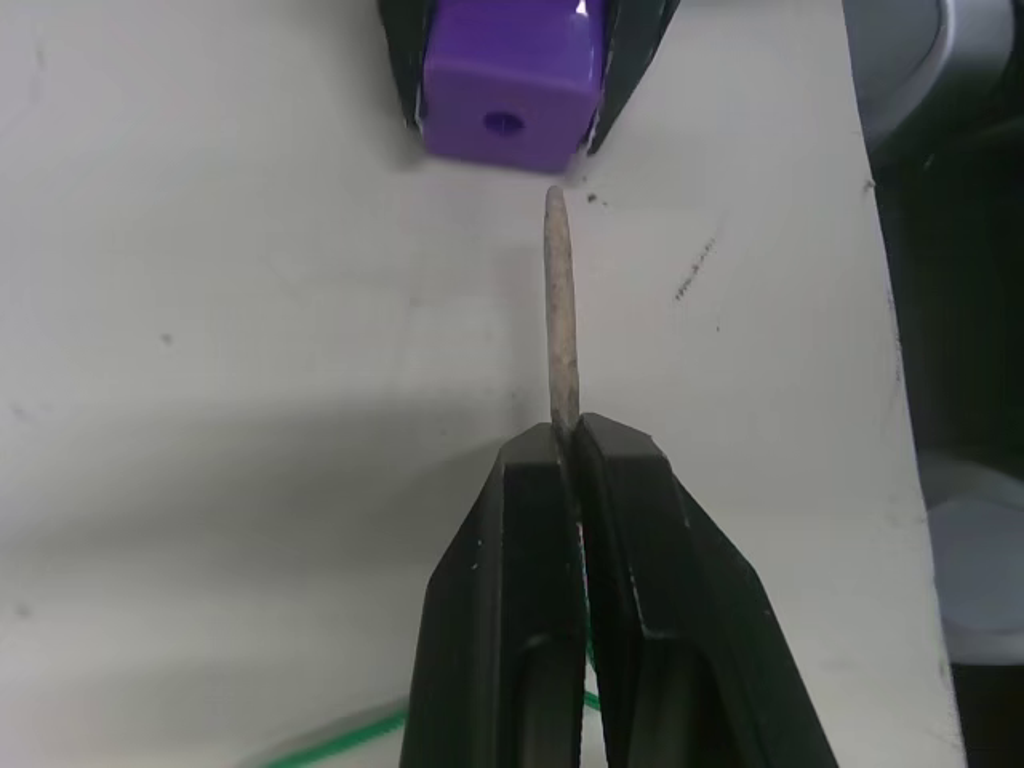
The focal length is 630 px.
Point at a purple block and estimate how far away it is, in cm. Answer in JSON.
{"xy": [514, 64], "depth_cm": 10.1}
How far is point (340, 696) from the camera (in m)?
0.106
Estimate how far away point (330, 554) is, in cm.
10.9
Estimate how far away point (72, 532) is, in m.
0.107
